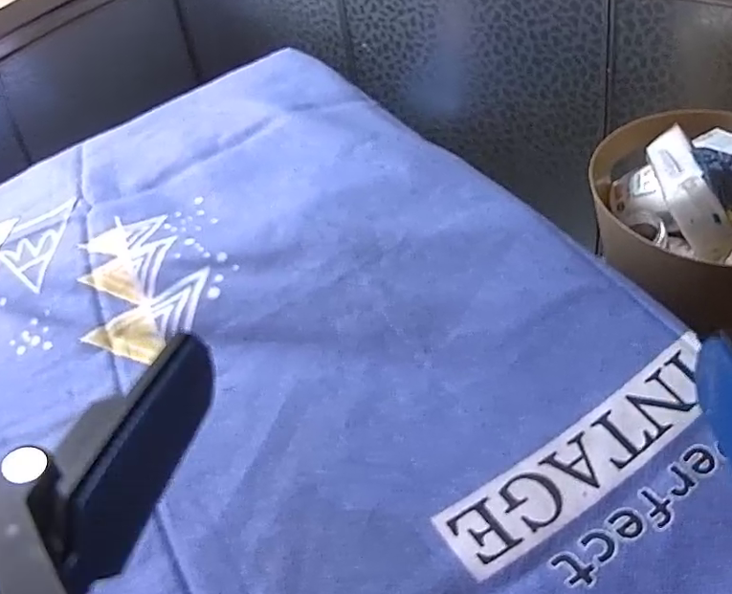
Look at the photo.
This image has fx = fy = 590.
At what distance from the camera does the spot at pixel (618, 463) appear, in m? 0.242 meters
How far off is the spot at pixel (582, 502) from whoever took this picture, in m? 0.234 meters
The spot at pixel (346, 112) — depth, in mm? 452 millimeters
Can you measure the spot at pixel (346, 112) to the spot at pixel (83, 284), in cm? 24.1 centimeters
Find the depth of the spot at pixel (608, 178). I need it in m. 0.458 meters
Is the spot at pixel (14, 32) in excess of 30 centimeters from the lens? yes
